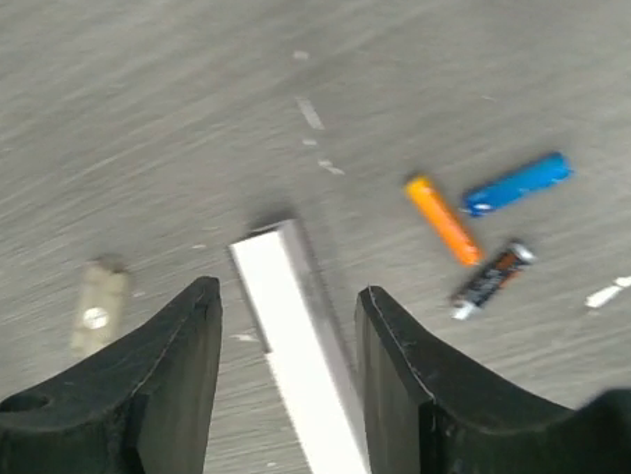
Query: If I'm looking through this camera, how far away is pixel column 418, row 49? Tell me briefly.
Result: Close to 249 mm.
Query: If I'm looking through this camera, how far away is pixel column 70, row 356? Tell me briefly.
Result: Close to 331 mm.
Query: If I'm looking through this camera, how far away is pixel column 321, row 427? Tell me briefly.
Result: Close to 268 mm.
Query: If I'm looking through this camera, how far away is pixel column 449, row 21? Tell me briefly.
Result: Close to 244 mm.
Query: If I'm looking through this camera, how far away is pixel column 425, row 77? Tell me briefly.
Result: Close to 251 mm.
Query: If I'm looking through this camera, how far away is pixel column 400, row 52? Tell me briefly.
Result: Close to 251 mm.
